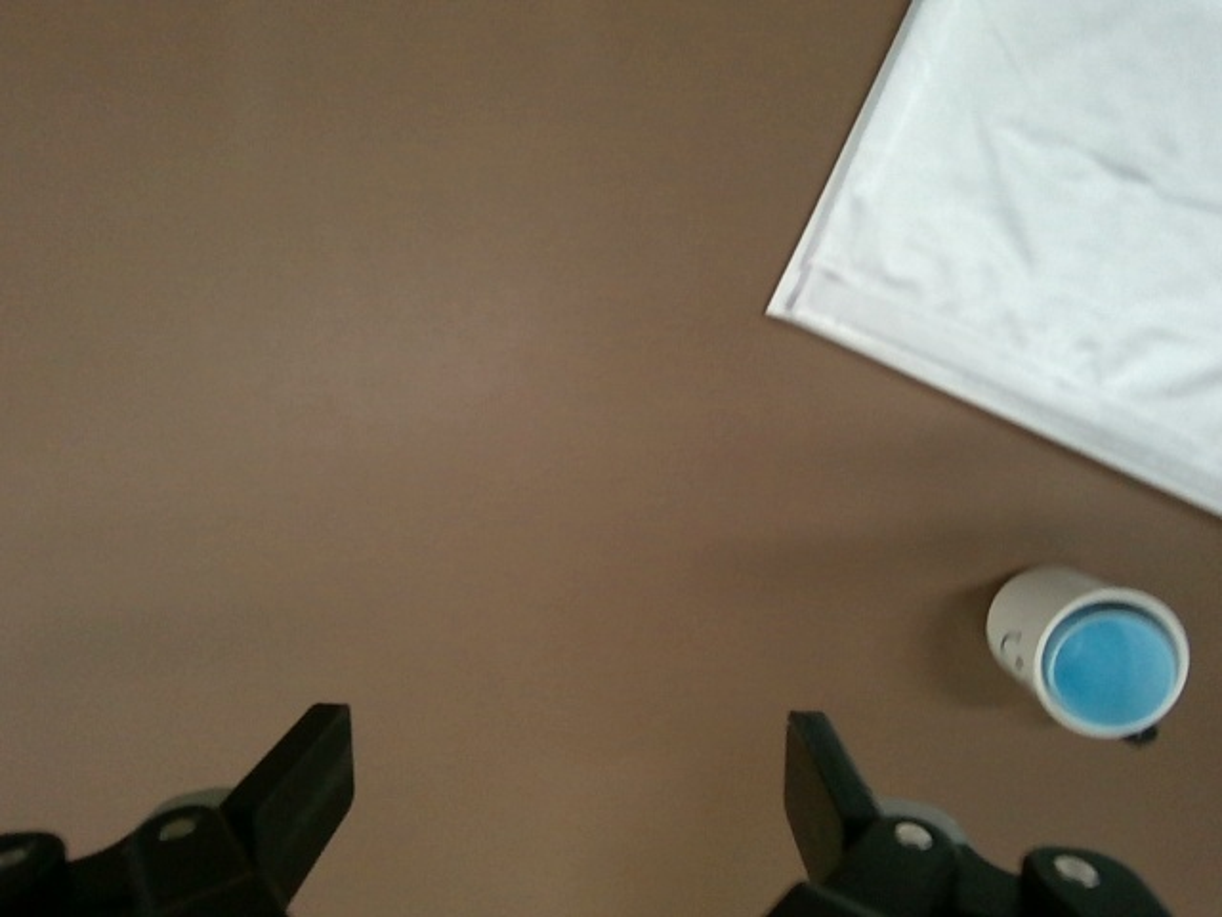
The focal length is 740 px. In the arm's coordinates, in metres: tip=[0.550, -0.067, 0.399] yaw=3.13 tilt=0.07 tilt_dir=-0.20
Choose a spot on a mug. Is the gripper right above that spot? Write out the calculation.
Mug: at (1022, 619)
Where the gripper would land: (640, 508)
Error right in the image ≈ 0.264 m
Error up in the image ≈ -0.074 m
Image right, in the arm's axes = (cos(yaw), sin(yaw)) = (cos(3.13), sin(3.13)) = (-1.000, 0.012)
Image up, in the arm's axes = (-sin(yaw), cos(yaw)) = (-0.012, -1.000)
Move = error right × image right + error up × image up = 0.264 × (-1.000, 0.012) + (-0.074) × (-0.012, -1.000) = (-0.263, 0.077) m
New position = tip + move = (0.550, -0.067) + (-0.263, 0.077) = (0.287, 0.010) m
Distance to move = √((-0.263)² + 0.077²) = 0.274 m
Lined up (within 0.02 m)? 0.274 ≥ 0.02, so no
